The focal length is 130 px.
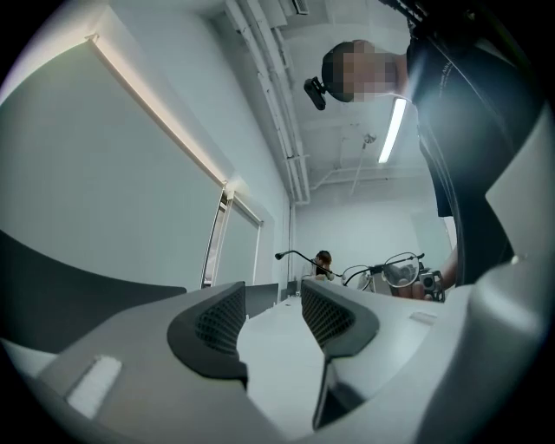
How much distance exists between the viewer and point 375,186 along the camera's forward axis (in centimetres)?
252.6

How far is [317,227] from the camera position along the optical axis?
264.1 cm

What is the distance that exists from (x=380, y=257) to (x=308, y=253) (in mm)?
1416

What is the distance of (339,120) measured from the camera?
161.3cm

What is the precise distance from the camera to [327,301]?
0.065m

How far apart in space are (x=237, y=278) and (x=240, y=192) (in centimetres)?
77.1

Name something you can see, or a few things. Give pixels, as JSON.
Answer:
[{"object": "glasses", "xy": [390, 269]}]

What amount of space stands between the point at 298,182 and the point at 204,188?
1.894 m

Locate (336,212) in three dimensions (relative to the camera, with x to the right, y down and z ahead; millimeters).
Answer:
(1258, -157, 2625)

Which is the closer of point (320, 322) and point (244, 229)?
point (320, 322)

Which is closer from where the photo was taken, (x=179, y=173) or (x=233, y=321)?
(x=233, y=321)

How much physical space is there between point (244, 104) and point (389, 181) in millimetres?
3302

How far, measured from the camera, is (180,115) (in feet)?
1.535

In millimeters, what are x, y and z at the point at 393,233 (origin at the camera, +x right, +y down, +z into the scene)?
(2333, 270, 2101)

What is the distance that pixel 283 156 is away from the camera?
1.947 metres

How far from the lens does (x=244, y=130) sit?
41.57 inches

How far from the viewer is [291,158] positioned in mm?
1812

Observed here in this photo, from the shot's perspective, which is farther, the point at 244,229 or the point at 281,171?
the point at 281,171
